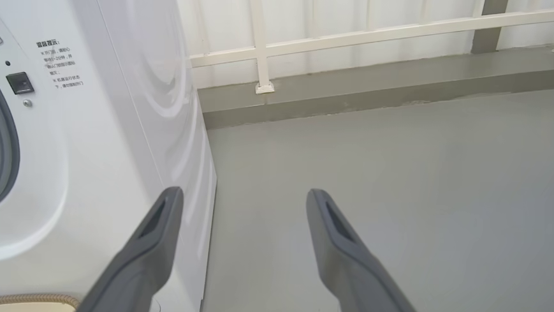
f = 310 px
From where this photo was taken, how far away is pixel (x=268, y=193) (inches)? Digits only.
29.6
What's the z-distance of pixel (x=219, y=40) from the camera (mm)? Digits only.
1007
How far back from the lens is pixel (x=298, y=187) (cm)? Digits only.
76.5
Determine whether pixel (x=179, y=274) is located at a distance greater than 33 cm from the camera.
yes
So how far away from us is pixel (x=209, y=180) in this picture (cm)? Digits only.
70.7
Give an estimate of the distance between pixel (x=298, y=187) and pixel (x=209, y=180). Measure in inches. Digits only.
8.4
